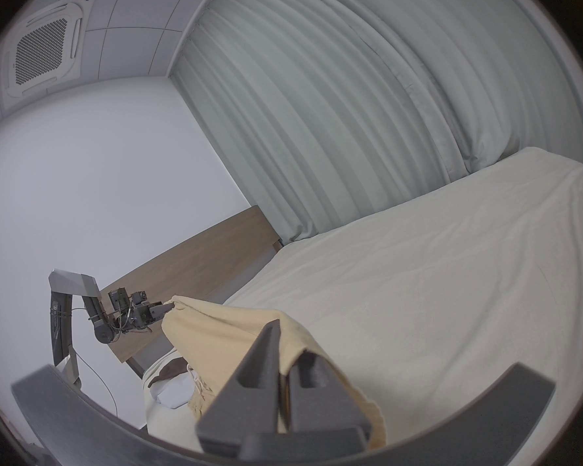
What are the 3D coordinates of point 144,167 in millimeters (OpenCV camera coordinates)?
(-1140, -519, 1002)

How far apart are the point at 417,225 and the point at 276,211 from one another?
1.086 metres

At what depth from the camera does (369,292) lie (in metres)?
0.445

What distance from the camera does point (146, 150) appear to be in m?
1.028

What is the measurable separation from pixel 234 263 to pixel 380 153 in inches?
48.38

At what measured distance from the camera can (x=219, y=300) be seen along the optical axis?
104.3 cm

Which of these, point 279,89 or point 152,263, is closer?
point 152,263

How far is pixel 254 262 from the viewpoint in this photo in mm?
1351

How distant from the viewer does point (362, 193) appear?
1.068 metres

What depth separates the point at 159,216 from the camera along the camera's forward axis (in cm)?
101.1

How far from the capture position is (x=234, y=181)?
154.6 centimetres

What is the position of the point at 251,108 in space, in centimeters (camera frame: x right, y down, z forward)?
(-31.0, -99.0, 114.2)

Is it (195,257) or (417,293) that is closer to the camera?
(417,293)

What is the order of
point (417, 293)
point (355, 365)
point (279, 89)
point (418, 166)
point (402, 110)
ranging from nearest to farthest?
1. point (355, 365)
2. point (417, 293)
3. point (402, 110)
4. point (418, 166)
5. point (279, 89)

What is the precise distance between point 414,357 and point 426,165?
1022mm

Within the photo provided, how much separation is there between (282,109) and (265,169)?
1.618 feet

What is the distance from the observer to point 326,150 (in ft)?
3.495

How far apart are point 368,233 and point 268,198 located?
35.69 inches

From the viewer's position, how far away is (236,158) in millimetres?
1407

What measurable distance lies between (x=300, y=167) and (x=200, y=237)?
2.939 ft

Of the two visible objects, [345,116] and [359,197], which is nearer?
[345,116]

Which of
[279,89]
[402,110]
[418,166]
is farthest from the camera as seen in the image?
[279,89]

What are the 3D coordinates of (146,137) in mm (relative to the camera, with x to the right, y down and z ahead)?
(-1237, -831, 1042)
